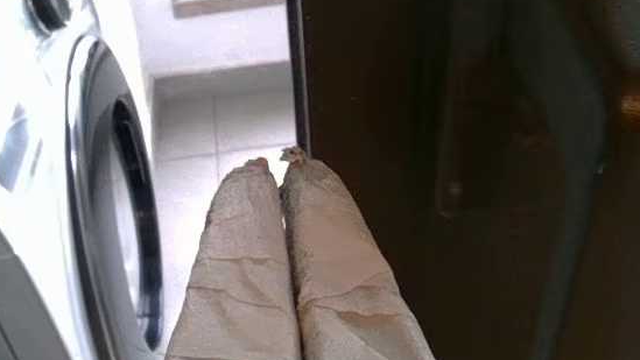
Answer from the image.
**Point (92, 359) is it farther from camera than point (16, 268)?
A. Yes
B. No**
A. Yes

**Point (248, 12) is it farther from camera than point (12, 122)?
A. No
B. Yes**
B. Yes

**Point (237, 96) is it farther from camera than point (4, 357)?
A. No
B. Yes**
B. Yes

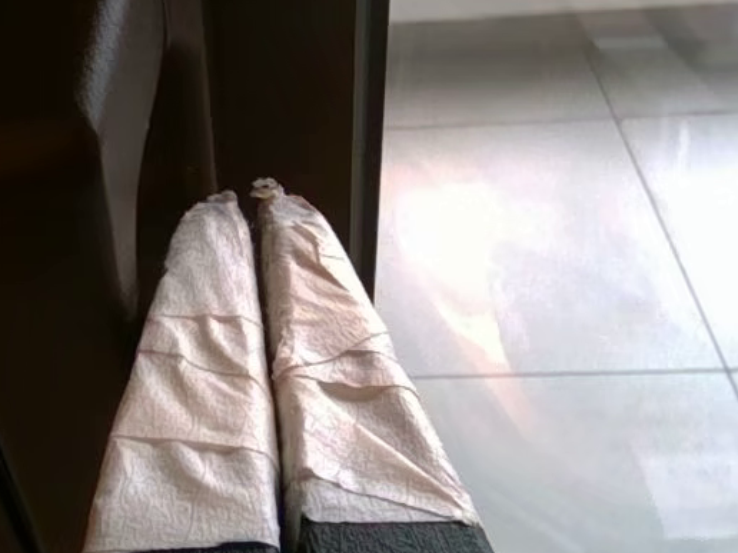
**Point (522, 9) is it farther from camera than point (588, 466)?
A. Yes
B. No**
A. Yes

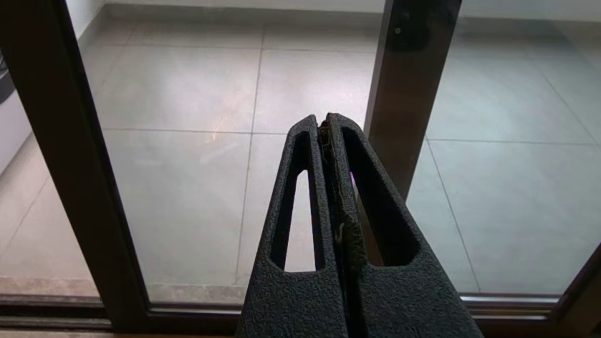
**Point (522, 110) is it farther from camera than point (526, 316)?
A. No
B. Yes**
A. No

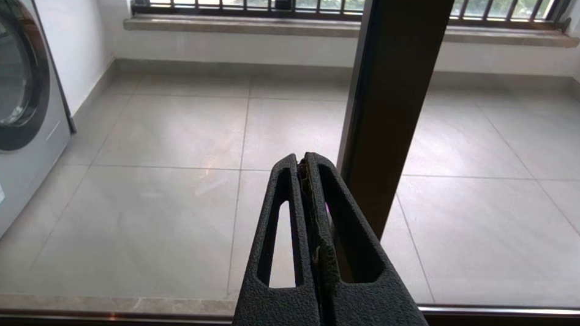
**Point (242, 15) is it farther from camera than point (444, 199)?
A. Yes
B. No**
A. Yes

